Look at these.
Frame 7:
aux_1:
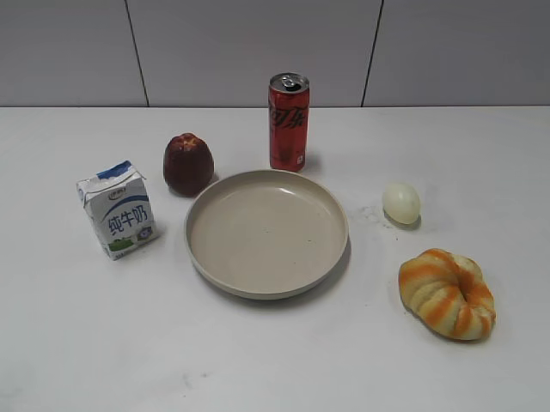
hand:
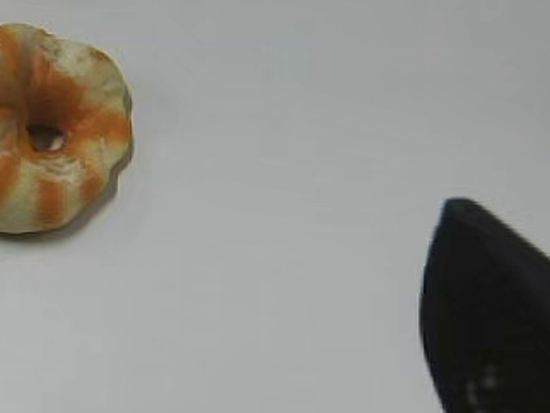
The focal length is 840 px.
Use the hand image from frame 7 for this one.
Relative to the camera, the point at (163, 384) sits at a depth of 35.5 centimetres.
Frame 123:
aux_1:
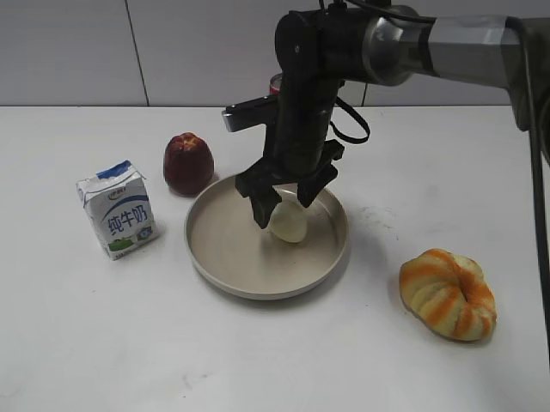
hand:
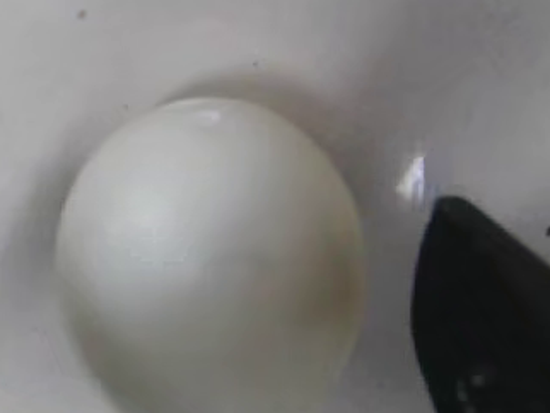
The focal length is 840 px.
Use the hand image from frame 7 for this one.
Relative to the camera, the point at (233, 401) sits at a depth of 35.3 centimetres.
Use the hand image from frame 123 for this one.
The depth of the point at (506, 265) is 10.2 centimetres.
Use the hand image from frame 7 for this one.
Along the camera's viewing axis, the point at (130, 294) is 37.4 centimetres out.
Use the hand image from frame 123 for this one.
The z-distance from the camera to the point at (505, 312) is 9.7 centimetres.
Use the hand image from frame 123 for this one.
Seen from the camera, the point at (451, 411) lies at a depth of 11.6 centimetres.
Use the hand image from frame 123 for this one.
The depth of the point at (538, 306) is 9.4 centimetres.
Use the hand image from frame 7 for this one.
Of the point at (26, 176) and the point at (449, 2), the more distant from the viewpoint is the point at (449, 2).
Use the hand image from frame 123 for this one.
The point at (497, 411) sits 10.2 centimetres from the camera.
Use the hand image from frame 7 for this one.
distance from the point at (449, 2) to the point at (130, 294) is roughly 24.4 centimetres
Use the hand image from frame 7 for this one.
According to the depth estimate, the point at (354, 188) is 40.7 centimetres from the camera.
